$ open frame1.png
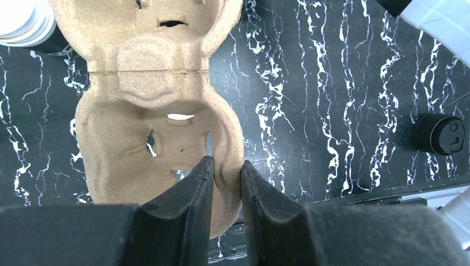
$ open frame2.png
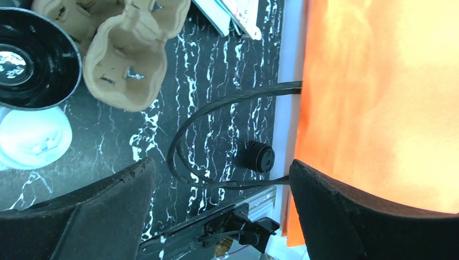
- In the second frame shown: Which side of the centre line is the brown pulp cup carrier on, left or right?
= left
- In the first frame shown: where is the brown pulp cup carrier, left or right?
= left
